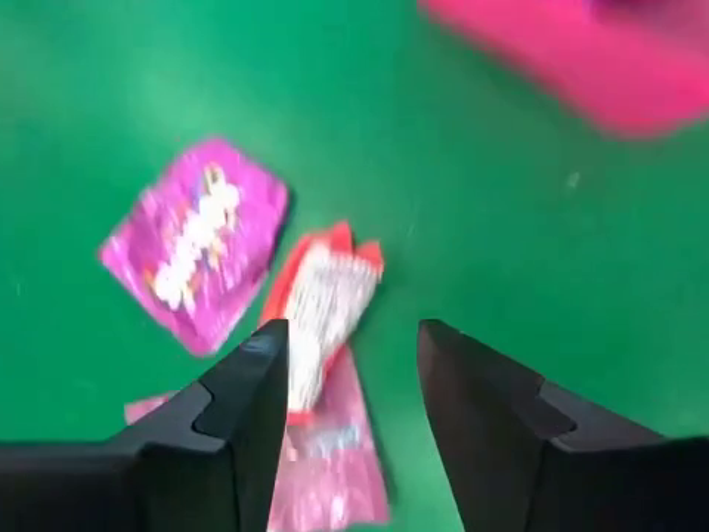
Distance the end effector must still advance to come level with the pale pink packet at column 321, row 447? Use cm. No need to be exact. 5 centimetres
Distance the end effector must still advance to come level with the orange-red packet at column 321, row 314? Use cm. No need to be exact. 6 centimetres
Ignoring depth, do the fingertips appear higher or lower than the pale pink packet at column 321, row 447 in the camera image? Higher
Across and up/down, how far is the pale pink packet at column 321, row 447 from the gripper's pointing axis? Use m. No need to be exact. 0.01 metres to the left, 0.07 metres down
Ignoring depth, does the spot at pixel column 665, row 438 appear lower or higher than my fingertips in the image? Lower
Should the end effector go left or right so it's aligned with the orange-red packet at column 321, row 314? Left
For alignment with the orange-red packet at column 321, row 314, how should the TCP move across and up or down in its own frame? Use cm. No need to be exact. 1 centimetre to the left / 2 centimetres down
